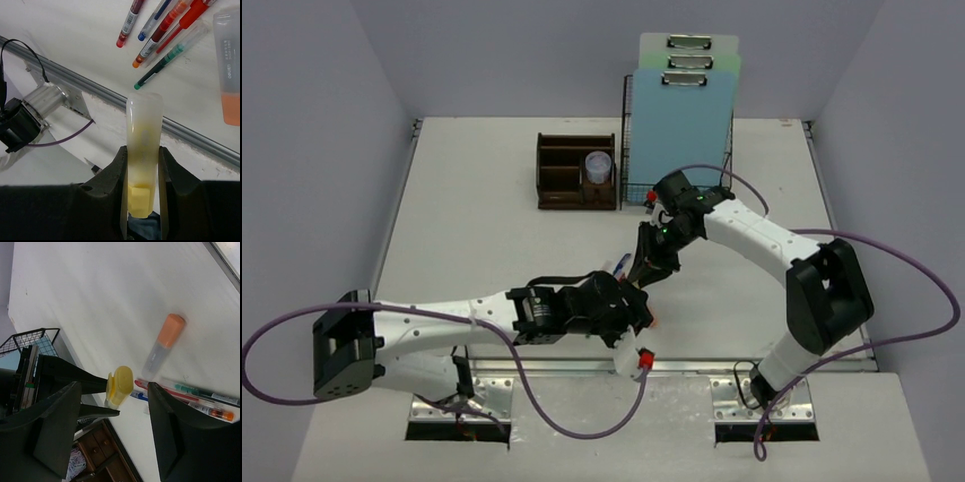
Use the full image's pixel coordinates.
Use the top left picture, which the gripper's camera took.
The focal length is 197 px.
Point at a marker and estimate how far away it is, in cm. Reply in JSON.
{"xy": [231, 65], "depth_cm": 18.2}
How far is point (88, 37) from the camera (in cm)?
28.3
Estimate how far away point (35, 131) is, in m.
0.412
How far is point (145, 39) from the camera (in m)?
0.225
